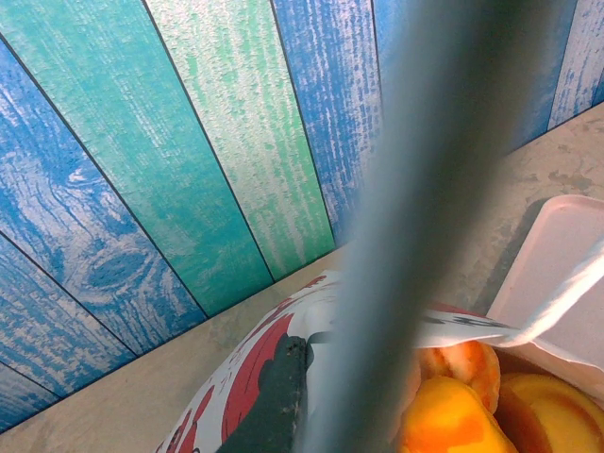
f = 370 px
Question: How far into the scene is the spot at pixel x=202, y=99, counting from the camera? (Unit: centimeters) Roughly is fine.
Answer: About 32cm

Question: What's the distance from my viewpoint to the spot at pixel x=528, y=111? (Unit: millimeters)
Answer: About 516mm

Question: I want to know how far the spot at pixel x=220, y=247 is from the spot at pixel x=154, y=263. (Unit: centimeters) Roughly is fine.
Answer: About 7cm

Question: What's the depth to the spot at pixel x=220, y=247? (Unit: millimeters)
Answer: About 417mm

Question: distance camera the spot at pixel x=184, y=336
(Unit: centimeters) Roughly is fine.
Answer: About 43cm

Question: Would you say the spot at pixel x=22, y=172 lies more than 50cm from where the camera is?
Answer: No

